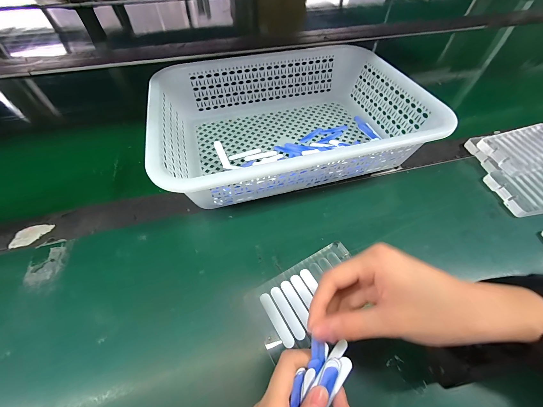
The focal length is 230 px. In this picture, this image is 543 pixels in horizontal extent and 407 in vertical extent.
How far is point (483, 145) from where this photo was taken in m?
0.333

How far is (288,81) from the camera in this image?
1.364ft

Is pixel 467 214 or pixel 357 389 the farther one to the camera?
pixel 467 214

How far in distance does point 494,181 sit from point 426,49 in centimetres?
179.8

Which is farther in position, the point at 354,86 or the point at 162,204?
the point at 354,86

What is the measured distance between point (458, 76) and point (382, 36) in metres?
1.239

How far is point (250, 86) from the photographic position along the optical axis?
0.404 m

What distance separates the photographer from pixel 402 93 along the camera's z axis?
0.336 metres

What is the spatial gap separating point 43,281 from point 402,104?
49.6cm

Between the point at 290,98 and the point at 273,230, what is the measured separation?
279 mm

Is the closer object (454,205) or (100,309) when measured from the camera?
(100,309)

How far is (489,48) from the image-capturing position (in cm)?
134.2

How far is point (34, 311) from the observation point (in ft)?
0.731

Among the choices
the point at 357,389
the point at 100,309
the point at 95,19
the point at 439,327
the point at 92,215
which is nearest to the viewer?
the point at 439,327

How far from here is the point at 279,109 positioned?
1.399 feet

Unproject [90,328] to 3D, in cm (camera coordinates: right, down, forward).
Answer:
(-16.8, 11.7, 21.5)

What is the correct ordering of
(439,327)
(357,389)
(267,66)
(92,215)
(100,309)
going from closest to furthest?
1. (439,327)
2. (357,389)
3. (100,309)
4. (92,215)
5. (267,66)

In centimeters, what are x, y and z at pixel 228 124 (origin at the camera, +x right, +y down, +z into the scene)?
(-7.4, -13.7, 40.1)

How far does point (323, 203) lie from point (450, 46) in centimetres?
188.3

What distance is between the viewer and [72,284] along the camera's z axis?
239 mm

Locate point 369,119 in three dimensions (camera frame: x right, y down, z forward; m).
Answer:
(0.168, -0.144, 0.395)

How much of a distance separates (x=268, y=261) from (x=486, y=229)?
272 mm

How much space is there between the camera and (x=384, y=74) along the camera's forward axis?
1.194ft
